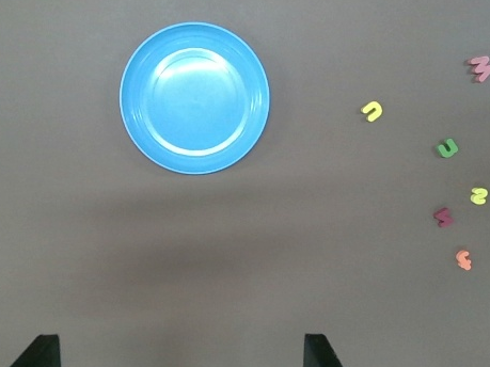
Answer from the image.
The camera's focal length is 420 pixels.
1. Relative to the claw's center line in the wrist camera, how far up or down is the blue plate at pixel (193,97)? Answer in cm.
up 14.9
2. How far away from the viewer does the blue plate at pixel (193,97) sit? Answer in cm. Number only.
56.5
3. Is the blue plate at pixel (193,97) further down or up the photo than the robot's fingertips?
up
